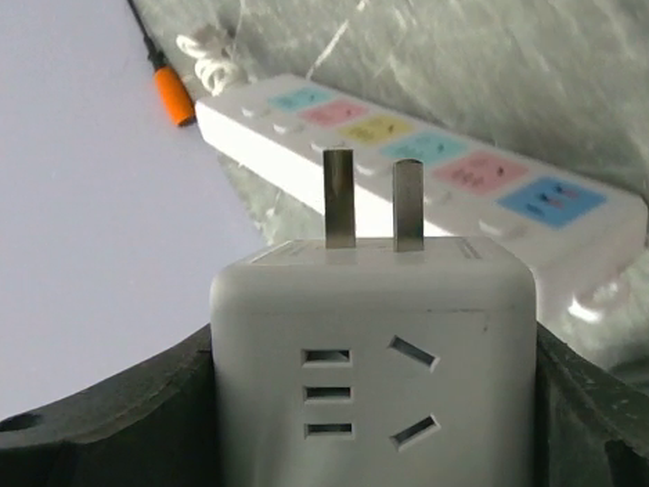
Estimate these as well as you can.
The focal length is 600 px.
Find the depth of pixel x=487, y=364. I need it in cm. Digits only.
9.5

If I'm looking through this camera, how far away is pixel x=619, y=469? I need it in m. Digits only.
0.066

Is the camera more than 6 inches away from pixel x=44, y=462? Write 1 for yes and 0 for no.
0

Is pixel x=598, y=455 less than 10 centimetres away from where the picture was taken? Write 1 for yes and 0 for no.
1

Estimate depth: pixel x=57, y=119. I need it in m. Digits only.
0.662

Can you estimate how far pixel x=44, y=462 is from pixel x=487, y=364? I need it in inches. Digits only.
2.5

